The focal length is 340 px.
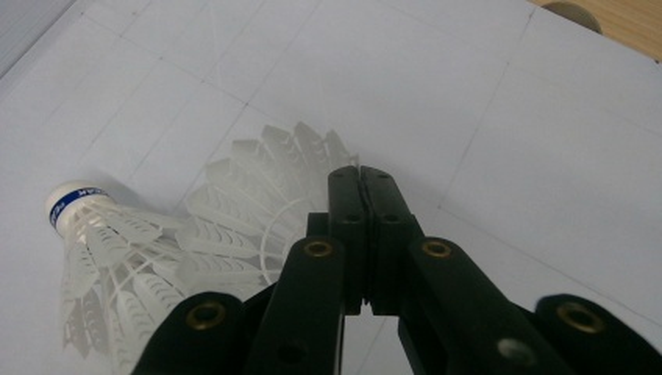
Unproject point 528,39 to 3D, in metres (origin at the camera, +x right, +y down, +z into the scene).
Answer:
(0.122, -0.091, 0.208)

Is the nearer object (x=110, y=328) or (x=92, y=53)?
(x=110, y=328)

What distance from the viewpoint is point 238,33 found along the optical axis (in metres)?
0.203

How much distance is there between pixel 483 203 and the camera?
18.0 cm

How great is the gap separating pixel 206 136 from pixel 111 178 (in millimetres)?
54

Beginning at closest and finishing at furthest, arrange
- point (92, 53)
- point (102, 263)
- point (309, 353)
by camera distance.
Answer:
point (309, 353)
point (102, 263)
point (92, 53)

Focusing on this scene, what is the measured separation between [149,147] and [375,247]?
0.153m

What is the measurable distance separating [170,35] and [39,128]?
0.290 feet

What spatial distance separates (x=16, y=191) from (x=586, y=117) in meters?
0.315

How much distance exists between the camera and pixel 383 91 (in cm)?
19.6

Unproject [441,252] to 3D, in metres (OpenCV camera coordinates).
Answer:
(0.024, 0.014, 0.073)

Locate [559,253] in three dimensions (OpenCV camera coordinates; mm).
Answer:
(119, 34, 174)

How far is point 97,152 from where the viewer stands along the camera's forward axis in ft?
0.596

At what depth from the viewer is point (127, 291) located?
0.105 metres

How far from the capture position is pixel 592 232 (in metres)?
0.178

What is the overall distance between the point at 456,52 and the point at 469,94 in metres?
0.029

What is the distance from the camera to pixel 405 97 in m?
0.195

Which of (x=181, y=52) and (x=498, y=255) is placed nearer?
(x=498, y=255)

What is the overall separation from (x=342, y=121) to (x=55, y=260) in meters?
0.162

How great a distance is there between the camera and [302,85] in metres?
0.196

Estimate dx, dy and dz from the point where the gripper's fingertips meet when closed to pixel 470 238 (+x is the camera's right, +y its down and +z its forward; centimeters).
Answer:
(6.4, 2.0, 6.3)

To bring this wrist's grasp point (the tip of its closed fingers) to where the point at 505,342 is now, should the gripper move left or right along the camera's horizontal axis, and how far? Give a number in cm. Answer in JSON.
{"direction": "right", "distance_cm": 1.7}

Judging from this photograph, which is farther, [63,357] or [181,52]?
[181,52]

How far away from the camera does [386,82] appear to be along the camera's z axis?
19.8 centimetres

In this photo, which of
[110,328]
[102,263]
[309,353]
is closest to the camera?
[309,353]

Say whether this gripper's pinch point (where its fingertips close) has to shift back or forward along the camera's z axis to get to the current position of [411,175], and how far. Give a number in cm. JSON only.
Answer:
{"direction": "forward", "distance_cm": 7.1}

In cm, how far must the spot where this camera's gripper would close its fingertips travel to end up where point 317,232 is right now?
2.7
